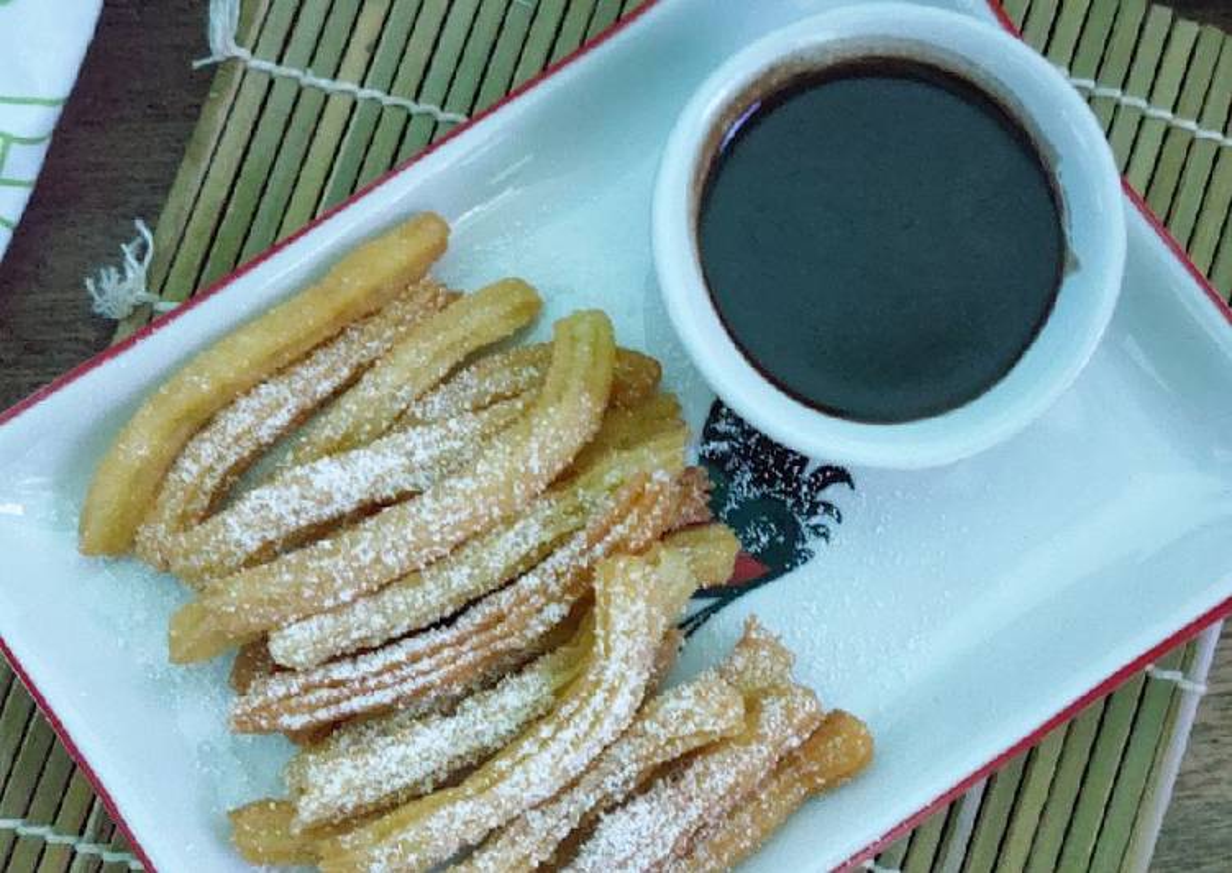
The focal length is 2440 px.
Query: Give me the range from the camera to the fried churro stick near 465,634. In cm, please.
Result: Around 48.2 cm.
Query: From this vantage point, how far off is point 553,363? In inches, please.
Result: About 19.1 in.
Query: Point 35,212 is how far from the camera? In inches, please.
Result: It's 21.3 in away.
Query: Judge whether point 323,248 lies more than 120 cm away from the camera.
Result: no
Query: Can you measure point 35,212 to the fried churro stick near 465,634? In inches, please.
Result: The distance is about 5.7 in.
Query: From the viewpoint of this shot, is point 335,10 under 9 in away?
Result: no
